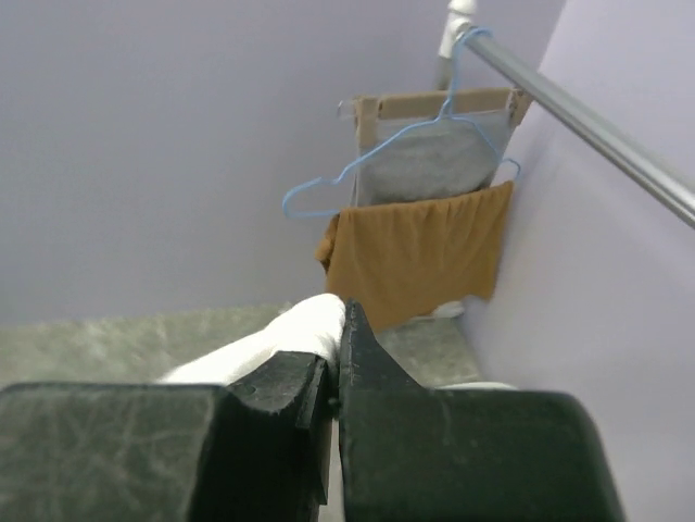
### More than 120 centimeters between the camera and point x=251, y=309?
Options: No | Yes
No

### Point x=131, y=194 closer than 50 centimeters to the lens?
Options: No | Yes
No

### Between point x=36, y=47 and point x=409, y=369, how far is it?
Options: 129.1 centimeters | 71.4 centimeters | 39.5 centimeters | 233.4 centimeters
71.4 centimeters

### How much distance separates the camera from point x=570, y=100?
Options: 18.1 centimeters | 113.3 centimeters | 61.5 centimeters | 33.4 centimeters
33.4 centimeters

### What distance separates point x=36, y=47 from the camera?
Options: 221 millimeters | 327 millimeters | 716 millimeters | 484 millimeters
484 millimeters

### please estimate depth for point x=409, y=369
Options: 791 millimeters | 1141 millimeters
791 millimeters

